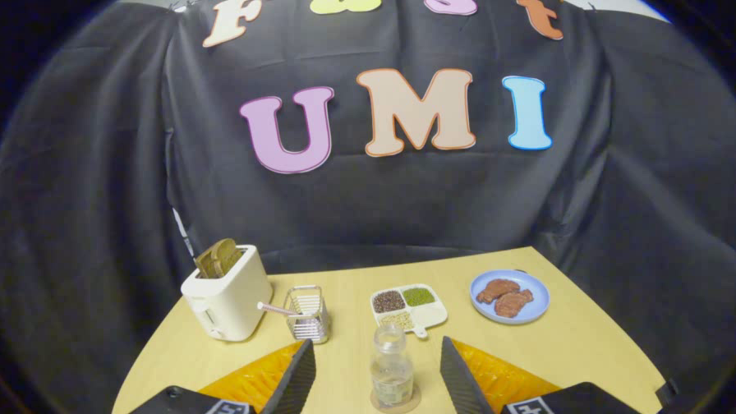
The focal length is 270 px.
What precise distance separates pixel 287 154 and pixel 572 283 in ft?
3.007

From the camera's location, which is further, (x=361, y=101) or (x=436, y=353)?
(x=361, y=101)

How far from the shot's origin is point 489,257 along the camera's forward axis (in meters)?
0.730

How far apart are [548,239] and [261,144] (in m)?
1.077

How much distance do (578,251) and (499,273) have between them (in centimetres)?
67.5

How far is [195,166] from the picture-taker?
0.764m

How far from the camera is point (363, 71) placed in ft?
2.264

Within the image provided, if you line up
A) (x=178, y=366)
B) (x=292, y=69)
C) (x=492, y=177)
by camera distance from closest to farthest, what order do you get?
(x=178, y=366)
(x=292, y=69)
(x=492, y=177)

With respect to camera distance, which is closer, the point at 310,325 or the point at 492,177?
the point at 310,325

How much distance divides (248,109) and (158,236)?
57.6 centimetres

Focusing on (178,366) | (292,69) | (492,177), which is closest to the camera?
(178,366)

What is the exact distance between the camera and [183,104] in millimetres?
698

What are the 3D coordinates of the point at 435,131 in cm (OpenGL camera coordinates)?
(19.5, 26.0, -75.5)

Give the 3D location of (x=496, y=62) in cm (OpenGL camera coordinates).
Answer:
(39.4, 55.9, -67.7)

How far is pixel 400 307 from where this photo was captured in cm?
52.2

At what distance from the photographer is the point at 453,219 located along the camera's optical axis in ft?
2.762

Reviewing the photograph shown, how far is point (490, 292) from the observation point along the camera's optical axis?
0.542 meters

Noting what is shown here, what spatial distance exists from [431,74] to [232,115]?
24.15 inches

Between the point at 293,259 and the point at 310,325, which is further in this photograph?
the point at 293,259

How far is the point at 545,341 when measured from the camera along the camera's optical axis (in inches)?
15.19

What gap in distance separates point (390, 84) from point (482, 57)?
0.325 m

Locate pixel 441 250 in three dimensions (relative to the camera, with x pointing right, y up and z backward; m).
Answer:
(0.247, -0.163, -0.870)

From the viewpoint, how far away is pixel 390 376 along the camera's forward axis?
0.272 m
